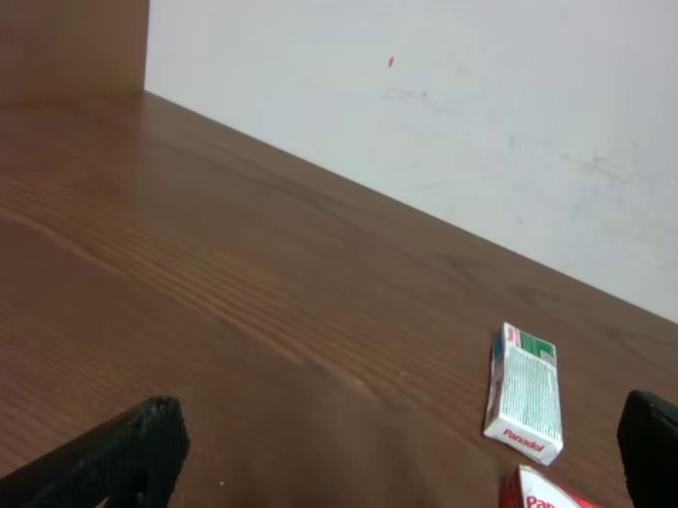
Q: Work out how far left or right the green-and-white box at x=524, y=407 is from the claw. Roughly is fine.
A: 4 in to the right
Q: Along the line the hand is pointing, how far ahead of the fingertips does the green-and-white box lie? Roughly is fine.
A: 7 in
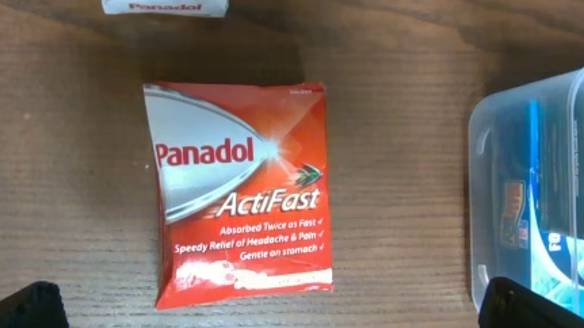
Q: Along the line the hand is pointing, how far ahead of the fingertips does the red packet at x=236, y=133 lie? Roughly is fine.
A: 3 in
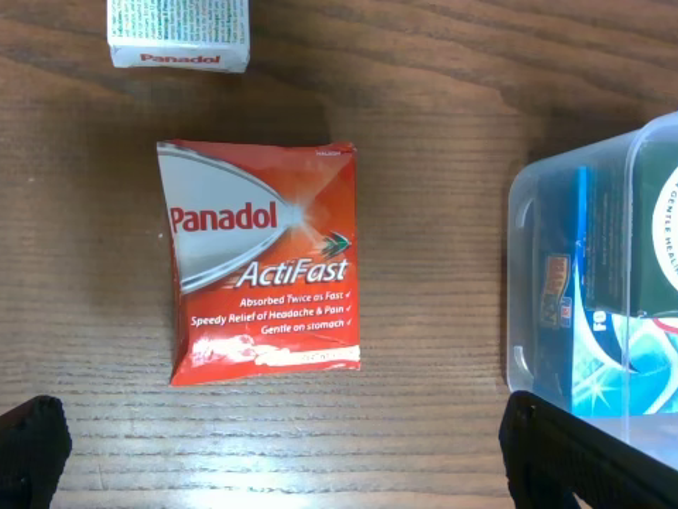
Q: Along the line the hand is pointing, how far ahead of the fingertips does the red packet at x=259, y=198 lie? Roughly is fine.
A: 3 in
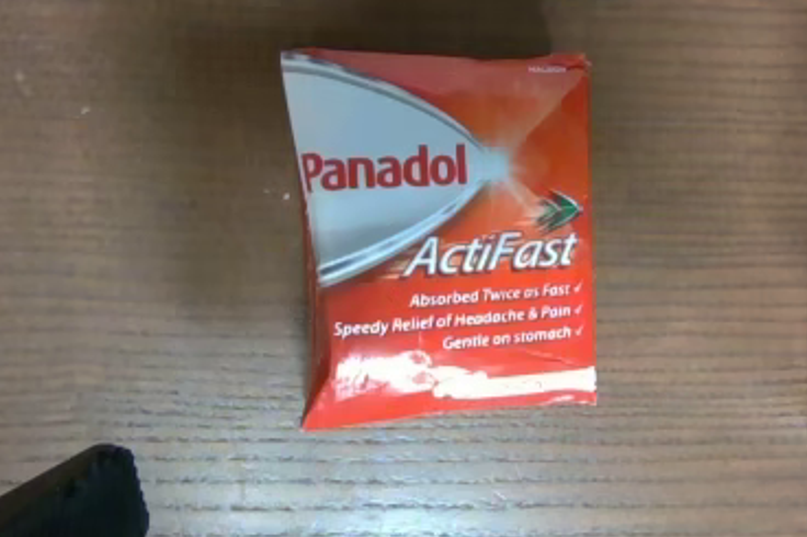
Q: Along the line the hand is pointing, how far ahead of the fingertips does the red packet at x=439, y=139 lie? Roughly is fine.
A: 3 in
